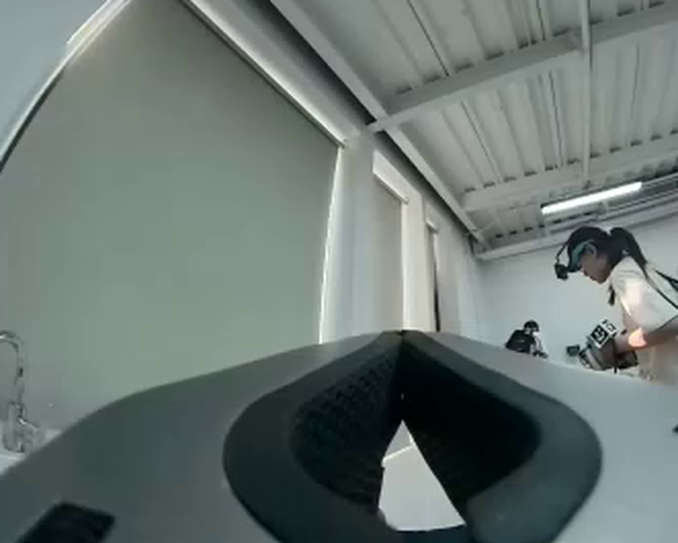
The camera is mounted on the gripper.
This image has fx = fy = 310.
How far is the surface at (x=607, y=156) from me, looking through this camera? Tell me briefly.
The surface at (x=607, y=156) sits about 217 cm away.
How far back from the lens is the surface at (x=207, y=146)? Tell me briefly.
I'd estimate 125 cm.
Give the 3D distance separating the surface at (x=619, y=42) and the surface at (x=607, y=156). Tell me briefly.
About 154 cm, straight-line.
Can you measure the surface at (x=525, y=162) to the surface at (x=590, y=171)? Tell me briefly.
About 68 cm.
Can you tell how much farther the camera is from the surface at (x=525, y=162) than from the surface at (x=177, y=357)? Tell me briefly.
The surface at (x=525, y=162) is 140 cm farther back.
